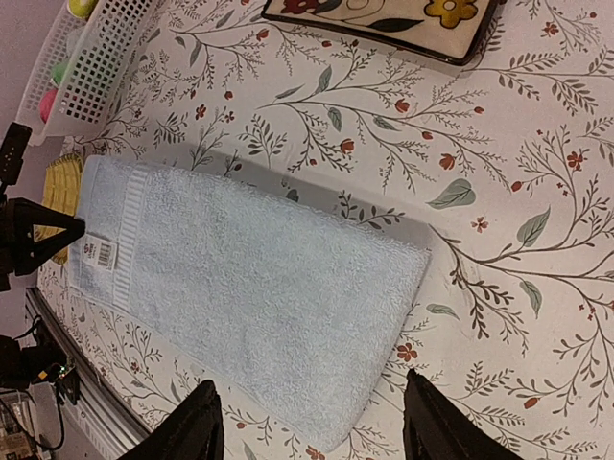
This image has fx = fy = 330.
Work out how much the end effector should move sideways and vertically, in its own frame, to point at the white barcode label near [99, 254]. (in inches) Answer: left by 8.6; down by 2.4
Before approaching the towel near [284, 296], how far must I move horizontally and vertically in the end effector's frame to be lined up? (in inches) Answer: left by 0.7; down by 2.4
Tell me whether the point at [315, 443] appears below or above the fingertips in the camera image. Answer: below
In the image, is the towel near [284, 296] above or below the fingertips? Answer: above
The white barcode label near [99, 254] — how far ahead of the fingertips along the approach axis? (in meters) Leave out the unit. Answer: 0.191
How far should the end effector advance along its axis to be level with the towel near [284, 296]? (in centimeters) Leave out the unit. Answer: 13.3
